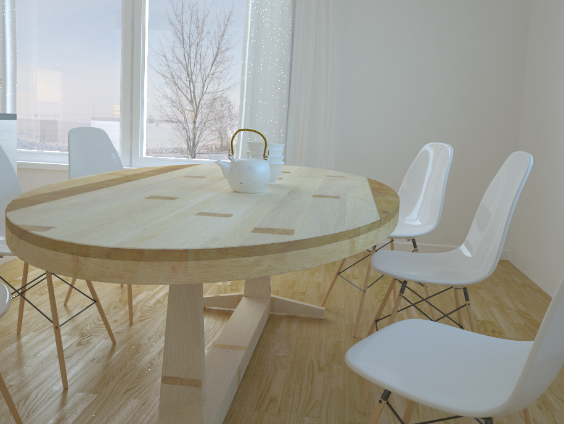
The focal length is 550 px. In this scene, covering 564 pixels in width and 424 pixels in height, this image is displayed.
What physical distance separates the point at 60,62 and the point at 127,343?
309 centimetres

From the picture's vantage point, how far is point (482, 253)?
2.00 m

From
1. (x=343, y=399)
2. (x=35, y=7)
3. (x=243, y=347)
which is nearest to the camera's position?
(x=343, y=399)

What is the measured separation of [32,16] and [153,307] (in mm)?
3081

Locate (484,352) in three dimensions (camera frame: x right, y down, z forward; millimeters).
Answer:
(464, 322, 1278)

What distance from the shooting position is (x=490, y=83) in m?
4.05

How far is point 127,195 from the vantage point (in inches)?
63.5

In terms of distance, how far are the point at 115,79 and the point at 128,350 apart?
2874mm

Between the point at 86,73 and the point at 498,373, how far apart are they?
4219mm

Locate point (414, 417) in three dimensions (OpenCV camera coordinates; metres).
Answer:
(0.44, 0.69, 1.88)

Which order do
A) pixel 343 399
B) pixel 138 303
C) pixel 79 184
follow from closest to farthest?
pixel 79 184 → pixel 343 399 → pixel 138 303

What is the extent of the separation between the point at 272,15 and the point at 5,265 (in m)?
2.57

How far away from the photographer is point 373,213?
150 centimetres

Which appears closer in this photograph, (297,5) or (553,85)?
(553,85)

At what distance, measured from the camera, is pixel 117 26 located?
443cm

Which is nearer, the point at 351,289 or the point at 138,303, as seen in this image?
the point at 138,303

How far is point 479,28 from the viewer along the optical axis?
4.00 m

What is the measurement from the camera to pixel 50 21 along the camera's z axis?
449 cm

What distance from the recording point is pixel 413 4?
4031mm

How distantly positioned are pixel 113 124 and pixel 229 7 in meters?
1.38

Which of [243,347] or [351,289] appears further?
[351,289]

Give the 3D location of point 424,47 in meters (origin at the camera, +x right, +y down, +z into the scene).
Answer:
(1.08, -1.24, 4.07)

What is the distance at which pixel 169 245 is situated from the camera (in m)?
1.00
